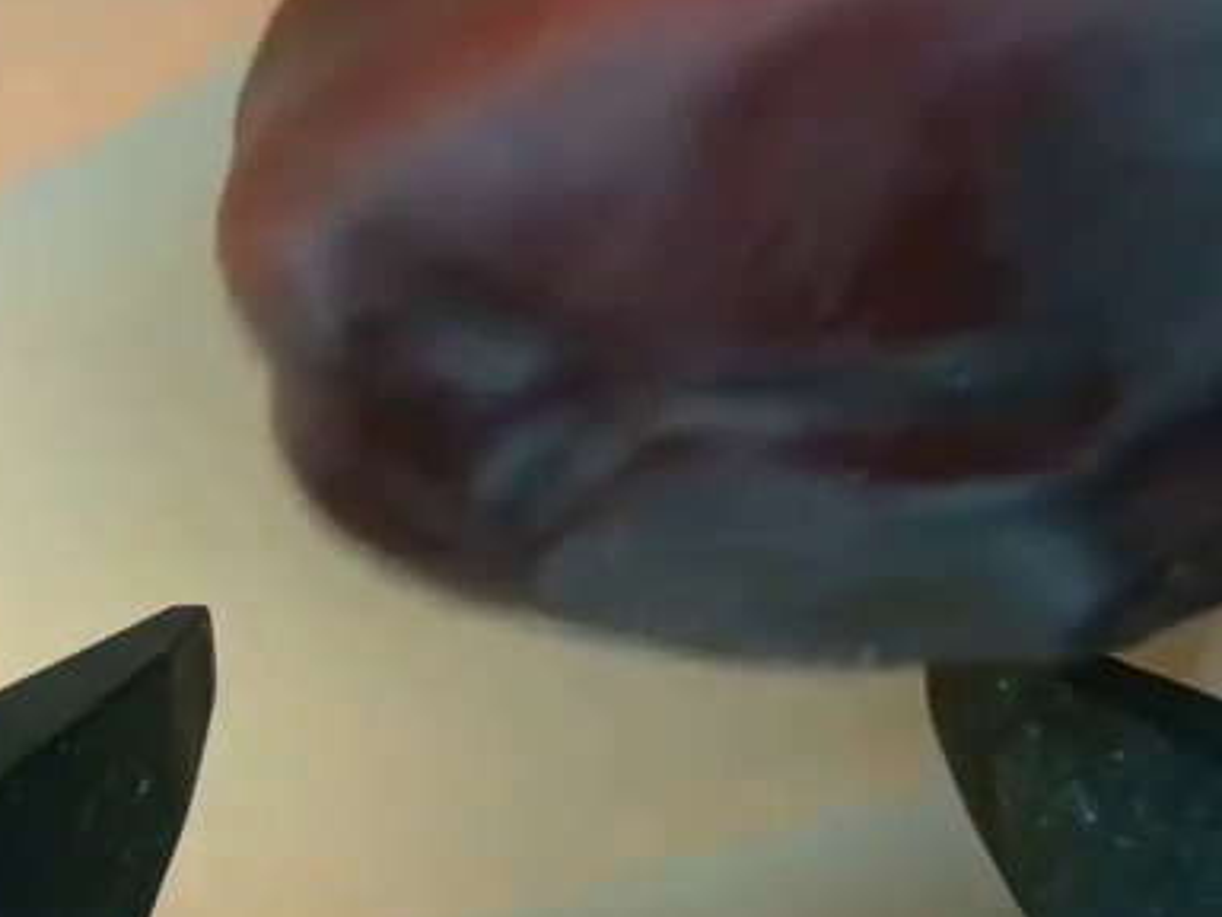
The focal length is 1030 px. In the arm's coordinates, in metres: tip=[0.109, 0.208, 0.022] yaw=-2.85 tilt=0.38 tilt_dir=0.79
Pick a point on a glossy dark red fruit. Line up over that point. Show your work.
Glossy dark red fruit: at (879, 269)
Going straight down, the gripper lands at: (613, 528)
Offset right in the picture ≈ 0.022 m
Offset up in the picture ≈ 0.049 m
Picture right, in the arm's axes = (cos(yaw), sin(yaw)) = (cos(-2.85), sin(-2.85)) = (-0.958, -0.287)
Picture up, in the arm's axes = (-sin(yaw), cos(yaw)) = (0.287, -0.958)
Move = offset right × picture right + offset up × picture up = 0.022 × (-0.958, -0.287) + 0.049 × (0.287, -0.958) = (-0.007, -0.053) m
Target = tip + move = (0.109, 0.208) + (-0.007, -0.053) = (0.102, 0.155) m
Length of the move = √((-0.007)² + (-0.053)²) = 0.053 m
Lined up to begin with (within 0.02 m)? 0.053 ≥ 0.02, so no
